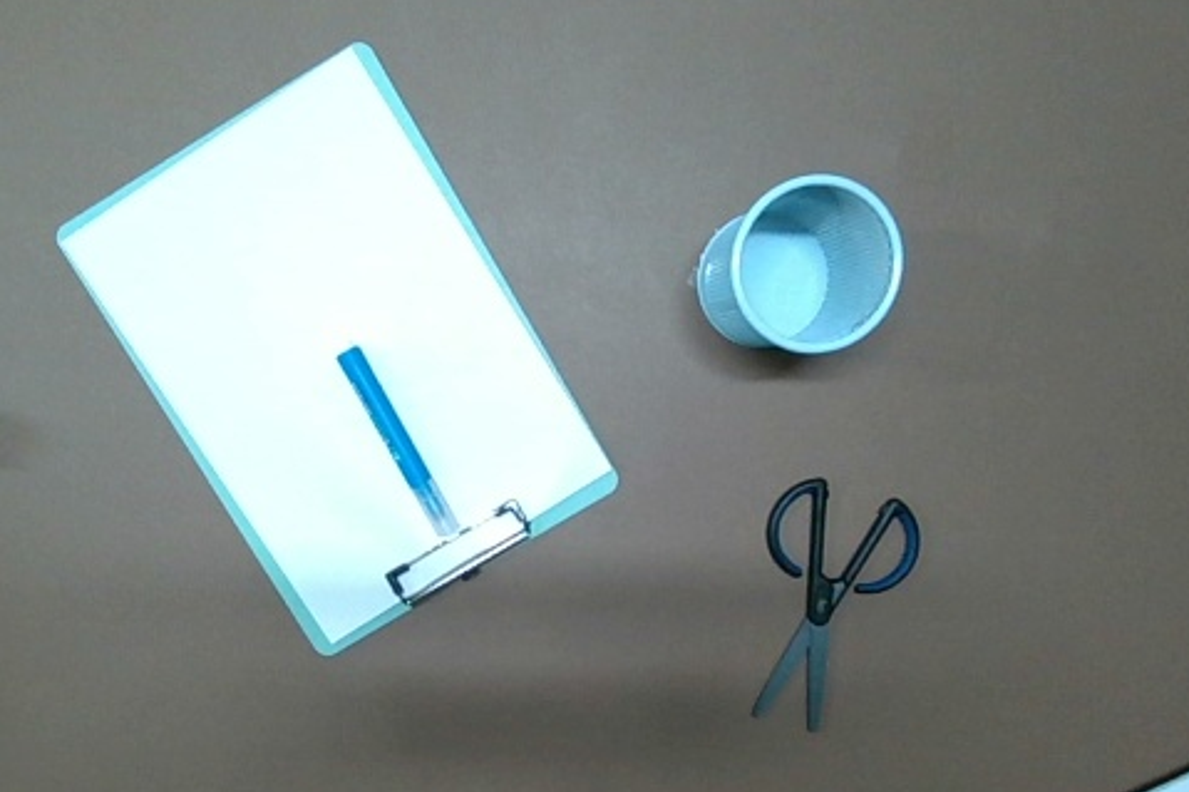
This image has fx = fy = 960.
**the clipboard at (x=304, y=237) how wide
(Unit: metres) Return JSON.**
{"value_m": 0.221}

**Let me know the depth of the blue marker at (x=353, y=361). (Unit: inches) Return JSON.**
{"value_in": 22.8}

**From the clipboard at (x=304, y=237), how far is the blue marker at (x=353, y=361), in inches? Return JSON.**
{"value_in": 3.3}

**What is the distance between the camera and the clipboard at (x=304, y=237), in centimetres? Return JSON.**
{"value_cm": 58.3}

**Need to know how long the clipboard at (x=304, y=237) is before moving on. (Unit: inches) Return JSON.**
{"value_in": 12.2}

